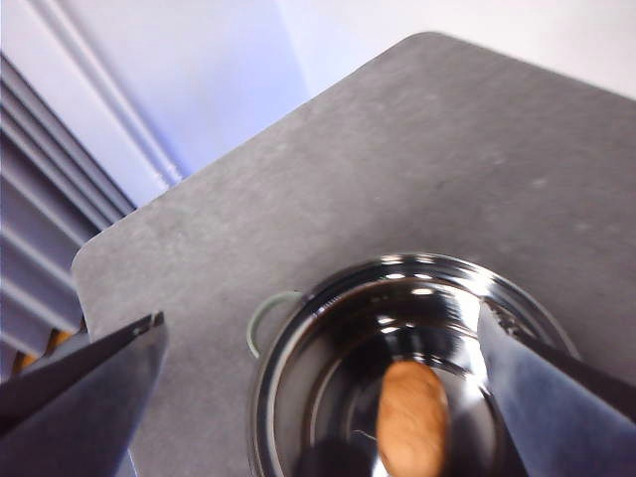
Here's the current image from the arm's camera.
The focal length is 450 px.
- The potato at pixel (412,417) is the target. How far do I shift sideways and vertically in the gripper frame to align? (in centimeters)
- 6.5 cm right and 17.3 cm down
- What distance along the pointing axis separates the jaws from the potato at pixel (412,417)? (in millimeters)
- around 147 mm
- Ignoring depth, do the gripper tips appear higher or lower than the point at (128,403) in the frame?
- higher
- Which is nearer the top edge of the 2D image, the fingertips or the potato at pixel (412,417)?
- the fingertips
